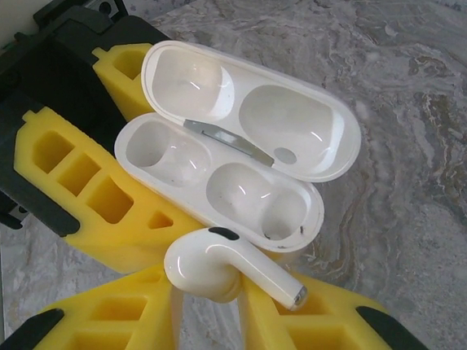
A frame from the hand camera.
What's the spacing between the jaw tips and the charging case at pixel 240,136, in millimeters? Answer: 43 mm.
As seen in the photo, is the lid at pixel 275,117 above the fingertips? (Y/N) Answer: Y.
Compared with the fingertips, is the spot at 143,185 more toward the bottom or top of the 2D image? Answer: Top.
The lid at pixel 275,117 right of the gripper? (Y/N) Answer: Y.
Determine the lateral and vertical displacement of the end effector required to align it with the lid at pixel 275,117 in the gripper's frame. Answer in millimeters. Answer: Right 17 mm, then up 45 mm.
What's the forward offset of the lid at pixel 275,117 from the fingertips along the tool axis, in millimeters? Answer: 10 mm.
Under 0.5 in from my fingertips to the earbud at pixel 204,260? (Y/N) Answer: N.
